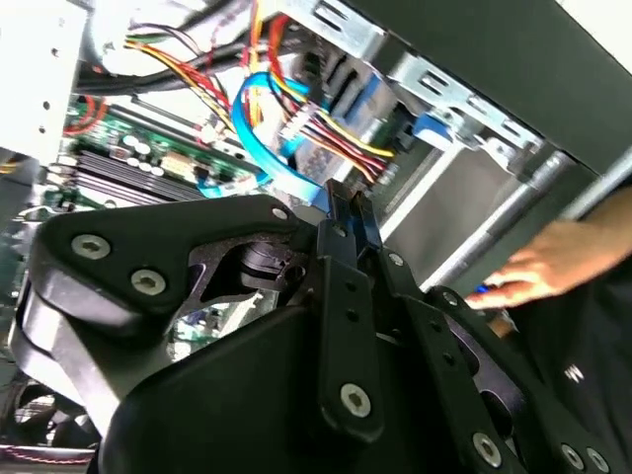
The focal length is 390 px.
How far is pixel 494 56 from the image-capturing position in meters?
0.14

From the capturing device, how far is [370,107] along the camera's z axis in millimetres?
189

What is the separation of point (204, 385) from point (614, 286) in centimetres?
57.6

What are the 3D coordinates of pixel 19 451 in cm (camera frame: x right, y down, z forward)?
(-22.4, 16.4, 29.4)

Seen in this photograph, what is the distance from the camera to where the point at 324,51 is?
257mm

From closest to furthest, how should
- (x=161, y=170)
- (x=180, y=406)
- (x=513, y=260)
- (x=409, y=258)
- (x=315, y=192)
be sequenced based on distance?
(x=180, y=406) < (x=315, y=192) < (x=409, y=258) < (x=161, y=170) < (x=513, y=260)

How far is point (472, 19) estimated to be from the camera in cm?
13.0

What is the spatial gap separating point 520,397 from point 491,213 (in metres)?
0.13

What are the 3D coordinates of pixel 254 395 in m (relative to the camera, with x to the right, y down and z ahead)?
(-0.010, 0.027, 0.066)

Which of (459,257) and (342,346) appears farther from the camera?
(459,257)

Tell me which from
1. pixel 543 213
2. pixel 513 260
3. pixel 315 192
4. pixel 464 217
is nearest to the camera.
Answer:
pixel 315 192

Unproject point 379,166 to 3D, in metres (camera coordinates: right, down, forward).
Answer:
(0.030, -0.031, 0.178)

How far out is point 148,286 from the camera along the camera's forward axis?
71 millimetres

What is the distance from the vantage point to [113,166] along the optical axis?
300 millimetres

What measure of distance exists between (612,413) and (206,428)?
59.2 cm

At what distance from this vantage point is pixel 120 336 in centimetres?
6.9

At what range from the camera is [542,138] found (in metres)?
0.17

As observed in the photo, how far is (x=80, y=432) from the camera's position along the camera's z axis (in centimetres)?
32.5

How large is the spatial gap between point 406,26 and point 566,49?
6.3 centimetres

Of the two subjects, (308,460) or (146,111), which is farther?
(146,111)

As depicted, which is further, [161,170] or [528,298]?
[528,298]

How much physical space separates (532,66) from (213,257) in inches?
5.30
